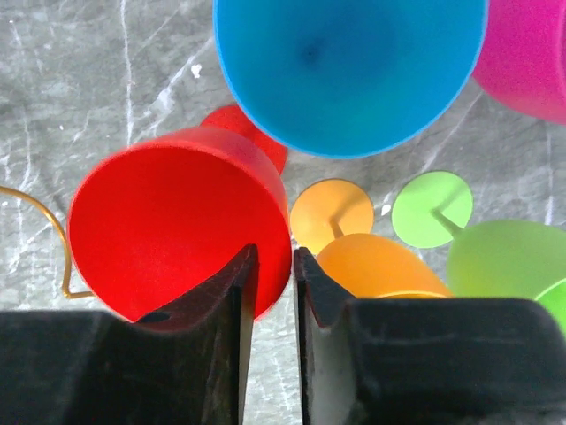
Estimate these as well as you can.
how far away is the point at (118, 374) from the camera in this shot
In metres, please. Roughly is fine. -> ~0.04m
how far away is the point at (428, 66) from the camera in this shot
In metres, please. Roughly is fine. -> ~0.13m
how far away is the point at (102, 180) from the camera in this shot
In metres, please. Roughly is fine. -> ~0.14m
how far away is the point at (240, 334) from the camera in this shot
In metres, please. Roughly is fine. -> ~0.10m
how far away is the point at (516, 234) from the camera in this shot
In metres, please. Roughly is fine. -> ~0.19m
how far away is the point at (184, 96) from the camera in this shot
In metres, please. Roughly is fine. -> ~0.27m
